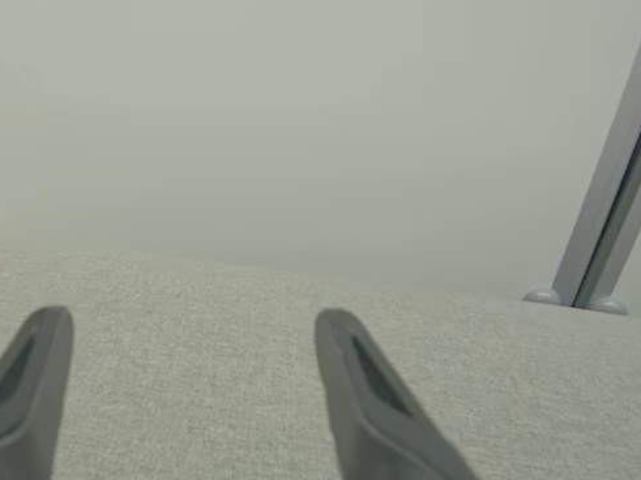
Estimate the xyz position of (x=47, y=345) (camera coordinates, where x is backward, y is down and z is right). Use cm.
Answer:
(-8.8, 1.5, -3.9)

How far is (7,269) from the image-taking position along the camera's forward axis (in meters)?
0.397

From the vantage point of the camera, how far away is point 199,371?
0.314 m

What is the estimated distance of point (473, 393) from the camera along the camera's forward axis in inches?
12.98

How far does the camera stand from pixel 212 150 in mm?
710

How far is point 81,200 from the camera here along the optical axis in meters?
0.739

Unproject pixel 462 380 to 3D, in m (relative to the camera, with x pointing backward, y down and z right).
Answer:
(-0.341, 0.073, 0.072)

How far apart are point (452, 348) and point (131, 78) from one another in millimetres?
472

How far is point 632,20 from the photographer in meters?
0.651

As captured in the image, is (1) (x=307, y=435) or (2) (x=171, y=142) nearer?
(1) (x=307, y=435)

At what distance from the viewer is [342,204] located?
730mm

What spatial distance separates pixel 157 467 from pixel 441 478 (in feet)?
0.670

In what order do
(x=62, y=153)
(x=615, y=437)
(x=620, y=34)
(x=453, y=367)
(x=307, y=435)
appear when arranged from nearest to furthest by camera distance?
(x=307, y=435), (x=615, y=437), (x=453, y=367), (x=620, y=34), (x=62, y=153)

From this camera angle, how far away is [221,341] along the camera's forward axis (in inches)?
13.47

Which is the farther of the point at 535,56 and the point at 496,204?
the point at 496,204

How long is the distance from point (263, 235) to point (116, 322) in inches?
16.12

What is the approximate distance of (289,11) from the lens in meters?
0.649

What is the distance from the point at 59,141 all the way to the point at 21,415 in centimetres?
69.9

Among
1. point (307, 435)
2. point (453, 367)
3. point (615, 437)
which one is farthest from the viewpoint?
point (453, 367)

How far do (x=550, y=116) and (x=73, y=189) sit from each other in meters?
0.519

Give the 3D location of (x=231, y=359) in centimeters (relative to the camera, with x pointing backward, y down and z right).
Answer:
(-32.8, 6.2, -4.6)

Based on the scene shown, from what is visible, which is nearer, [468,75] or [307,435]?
[307,435]

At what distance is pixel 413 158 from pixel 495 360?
37.4 centimetres
